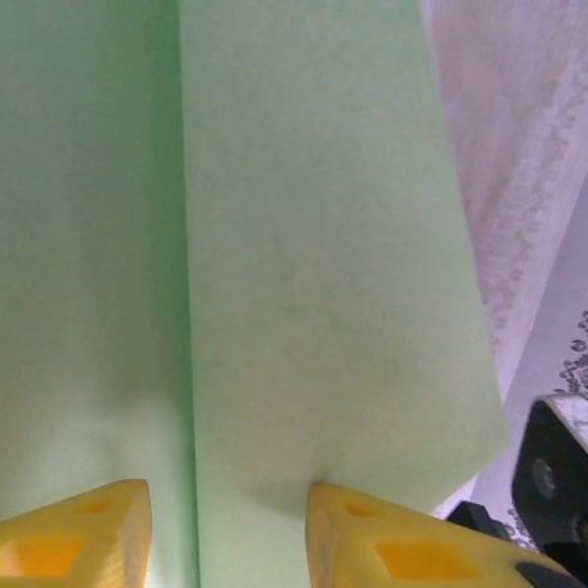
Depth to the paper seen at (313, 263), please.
0.105 metres
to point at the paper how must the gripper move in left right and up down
Right by 0.017 metres / up by 0.036 metres
